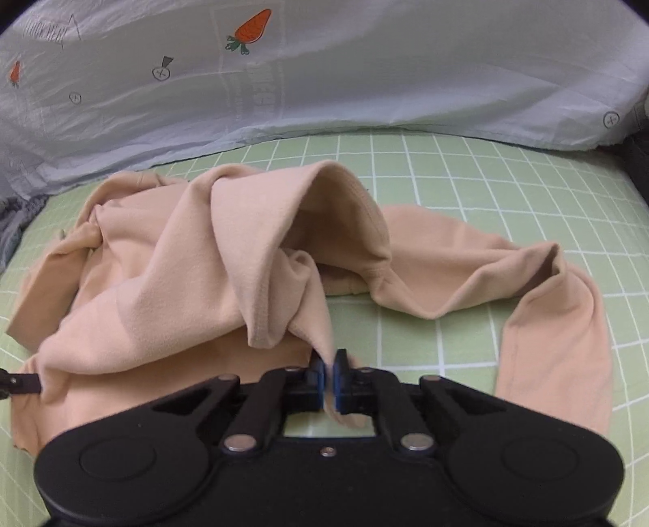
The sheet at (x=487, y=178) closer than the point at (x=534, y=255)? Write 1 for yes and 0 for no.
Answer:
0
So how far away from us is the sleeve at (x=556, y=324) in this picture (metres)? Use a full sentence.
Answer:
The sleeve at (x=556, y=324) has a depth from the camera of 0.165 m.
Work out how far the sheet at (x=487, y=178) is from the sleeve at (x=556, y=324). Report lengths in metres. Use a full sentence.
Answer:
distance from the sheet at (x=487, y=178) to the sleeve at (x=556, y=324) is roughly 0.171 m
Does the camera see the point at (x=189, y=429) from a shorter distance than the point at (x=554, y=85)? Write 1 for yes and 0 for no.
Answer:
1
